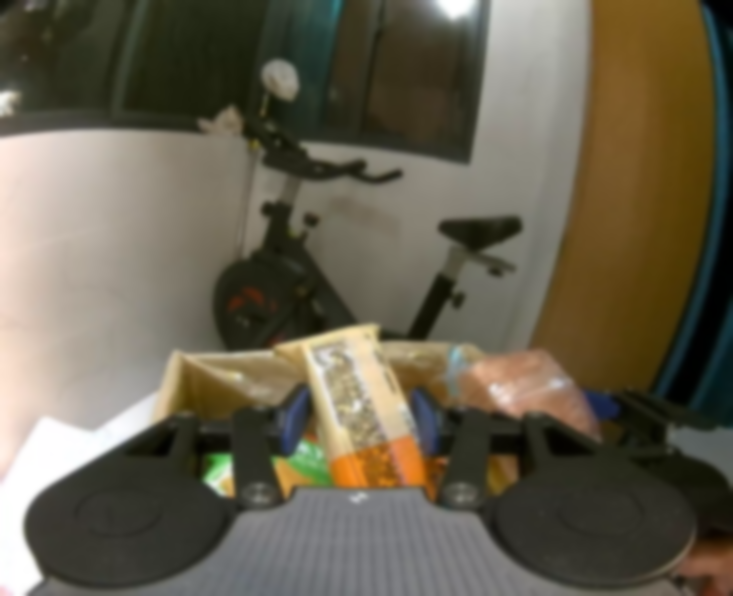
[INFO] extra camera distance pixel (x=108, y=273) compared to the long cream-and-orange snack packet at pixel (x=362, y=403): 591 mm.
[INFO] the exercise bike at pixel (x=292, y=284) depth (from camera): 974 mm.
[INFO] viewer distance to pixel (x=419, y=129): 1051 mm.
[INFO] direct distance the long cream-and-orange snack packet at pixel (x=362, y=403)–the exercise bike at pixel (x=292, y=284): 872 mm.
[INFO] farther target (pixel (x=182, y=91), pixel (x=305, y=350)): Pixel (x=182, y=91).
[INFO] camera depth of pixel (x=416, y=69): 983 mm.
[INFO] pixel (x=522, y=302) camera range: 1059 mm.
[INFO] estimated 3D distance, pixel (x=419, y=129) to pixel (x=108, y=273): 1074 mm.
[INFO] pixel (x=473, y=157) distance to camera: 992 mm.
